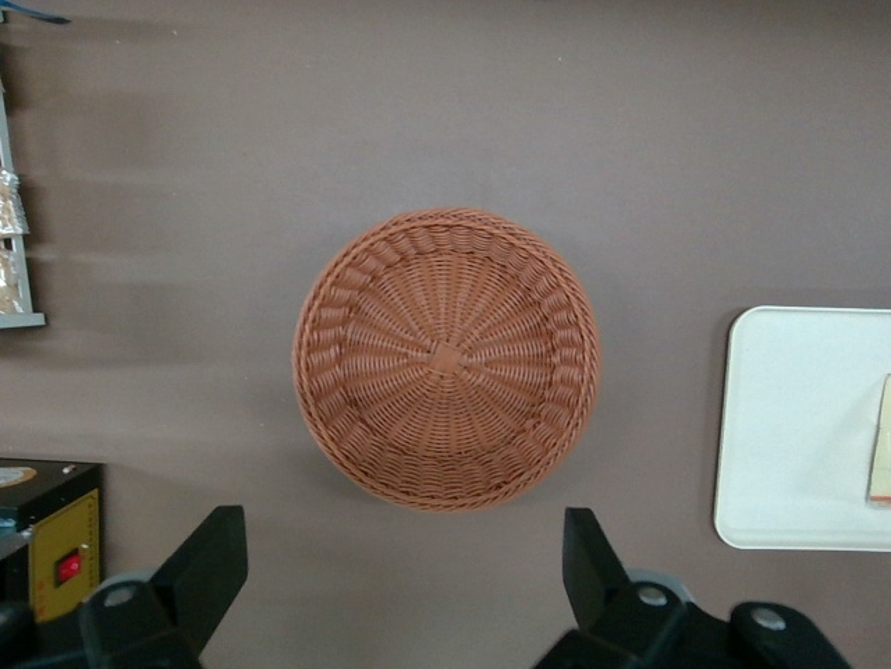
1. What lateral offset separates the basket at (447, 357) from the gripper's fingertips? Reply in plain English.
In the left-right direction, the basket at (447, 357) is displaced from the claw by 0.013 m right.
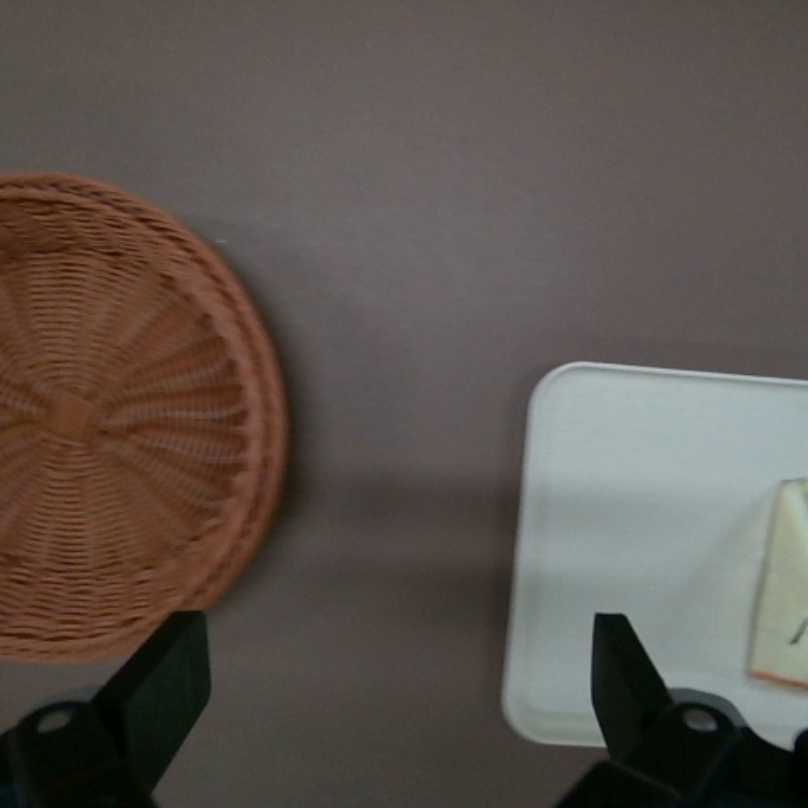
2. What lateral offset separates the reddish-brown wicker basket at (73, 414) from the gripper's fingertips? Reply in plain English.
In the left-right direction, the reddish-brown wicker basket is displaced from the claw by 0.235 m left.
